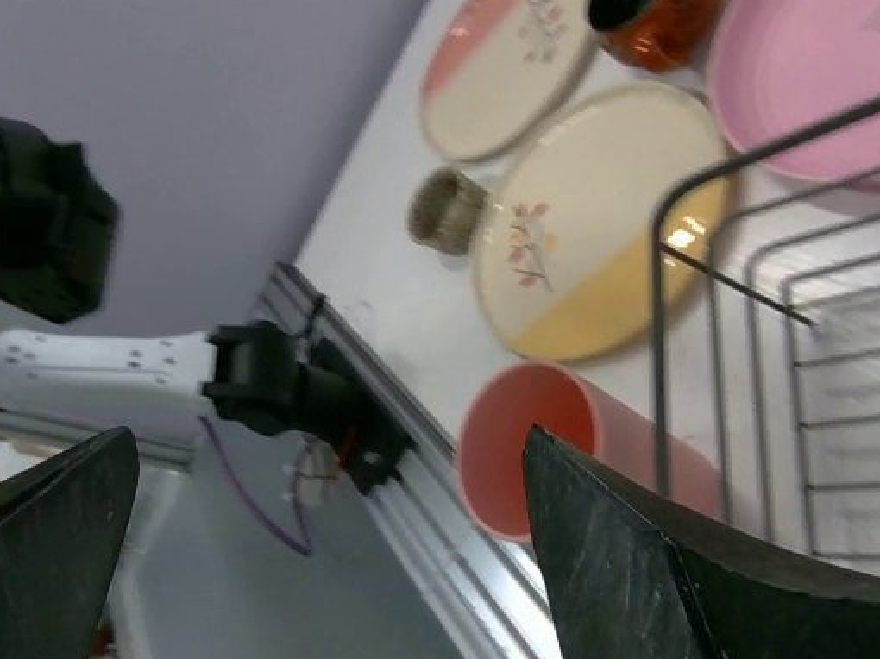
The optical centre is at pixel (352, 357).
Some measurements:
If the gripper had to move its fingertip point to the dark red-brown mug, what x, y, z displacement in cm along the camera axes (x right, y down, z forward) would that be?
[19.5, -23.9, 27.2]
